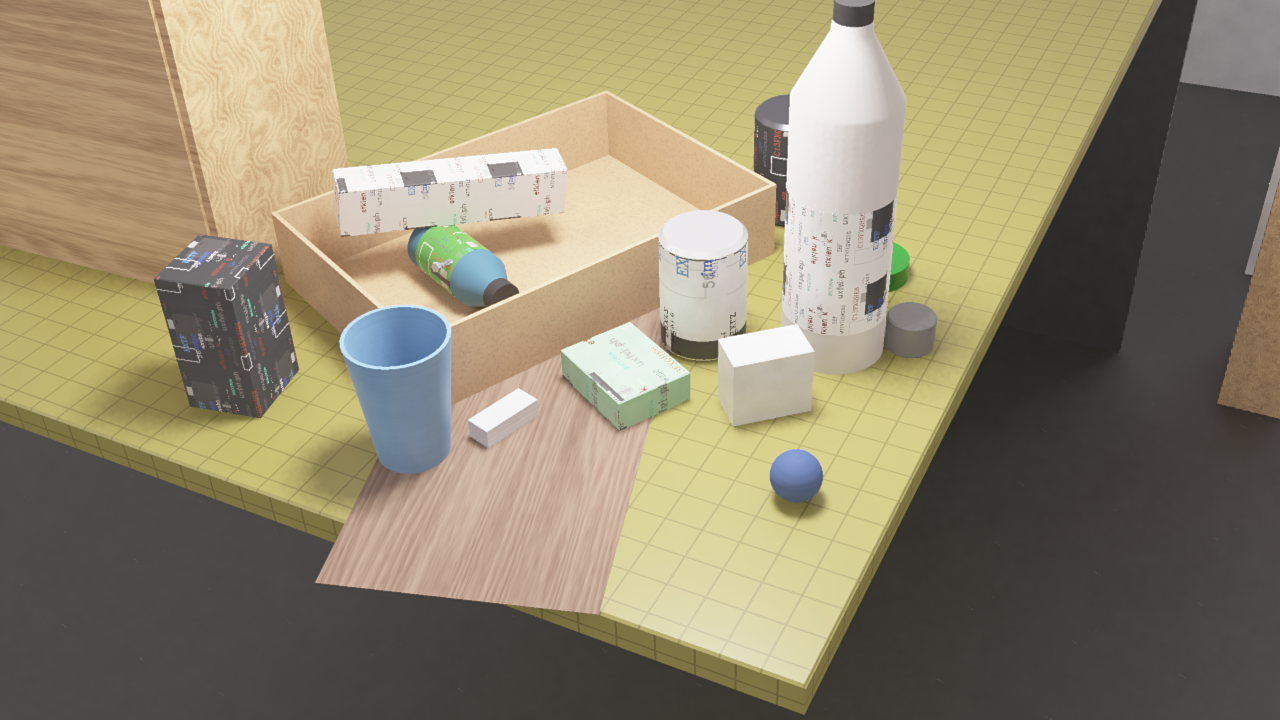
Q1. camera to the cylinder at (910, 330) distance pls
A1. 115.1 centimetres.

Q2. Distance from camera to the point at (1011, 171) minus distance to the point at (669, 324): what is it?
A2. 25.8 centimetres.

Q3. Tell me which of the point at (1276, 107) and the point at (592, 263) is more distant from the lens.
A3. The point at (1276, 107).

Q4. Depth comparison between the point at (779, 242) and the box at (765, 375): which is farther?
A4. The point at (779, 242).

